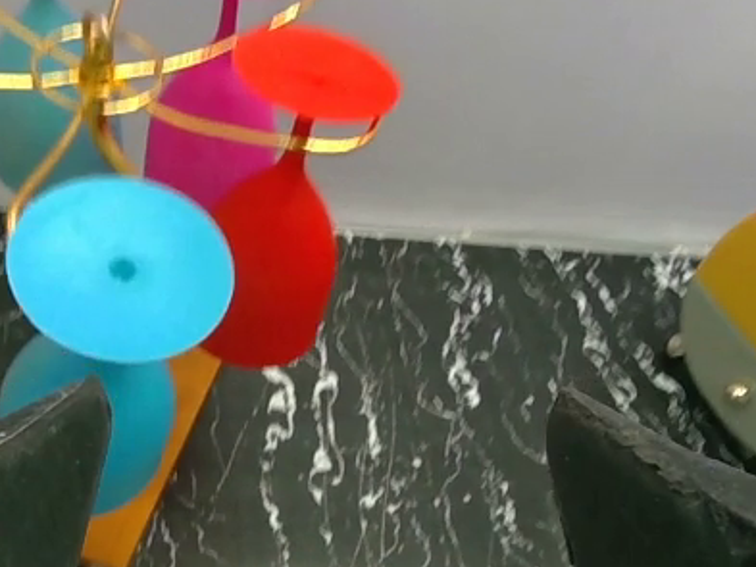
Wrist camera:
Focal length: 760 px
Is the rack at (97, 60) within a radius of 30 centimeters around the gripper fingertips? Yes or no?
Yes.
